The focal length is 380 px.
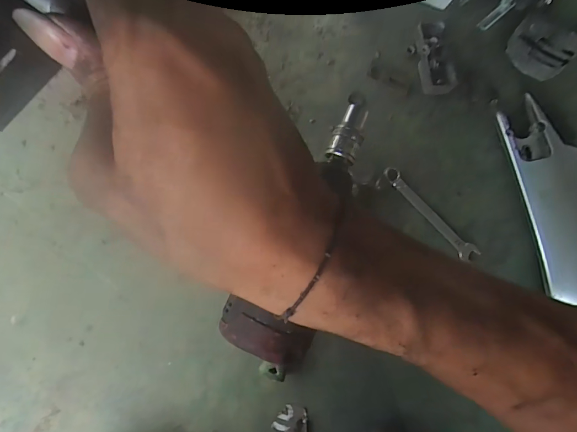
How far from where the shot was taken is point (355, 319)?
0.440 feet

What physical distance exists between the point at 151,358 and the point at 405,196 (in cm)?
36.9

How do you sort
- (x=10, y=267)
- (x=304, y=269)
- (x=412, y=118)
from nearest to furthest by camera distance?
(x=304, y=269) < (x=10, y=267) < (x=412, y=118)

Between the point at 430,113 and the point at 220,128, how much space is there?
1.549ft

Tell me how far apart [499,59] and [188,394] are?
601mm

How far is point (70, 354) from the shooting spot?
42.6 cm

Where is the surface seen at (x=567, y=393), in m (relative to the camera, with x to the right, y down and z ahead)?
(0.115, 0.073, 0.155)

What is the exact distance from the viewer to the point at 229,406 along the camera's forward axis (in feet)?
1.48

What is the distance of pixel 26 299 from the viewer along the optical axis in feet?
1.41

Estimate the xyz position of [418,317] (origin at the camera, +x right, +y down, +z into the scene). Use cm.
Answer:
(4.8, 3.7, 14.0)

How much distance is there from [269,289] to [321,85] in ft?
1.38

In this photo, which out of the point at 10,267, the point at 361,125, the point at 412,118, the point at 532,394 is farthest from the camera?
the point at 412,118

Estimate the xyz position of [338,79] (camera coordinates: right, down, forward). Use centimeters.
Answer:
(6.7, -18.2, 50.3)

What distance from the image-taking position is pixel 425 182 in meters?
0.51

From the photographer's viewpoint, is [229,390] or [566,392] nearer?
[566,392]

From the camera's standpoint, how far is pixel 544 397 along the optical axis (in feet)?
0.51

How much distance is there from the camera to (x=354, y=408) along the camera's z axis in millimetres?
444

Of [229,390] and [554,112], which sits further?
[554,112]

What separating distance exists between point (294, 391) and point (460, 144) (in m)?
0.39

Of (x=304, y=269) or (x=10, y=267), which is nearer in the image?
(x=304, y=269)

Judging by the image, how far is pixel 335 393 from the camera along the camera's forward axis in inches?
17.75

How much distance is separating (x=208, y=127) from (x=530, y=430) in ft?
0.63

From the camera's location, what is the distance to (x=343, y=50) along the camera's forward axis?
50.5 centimetres
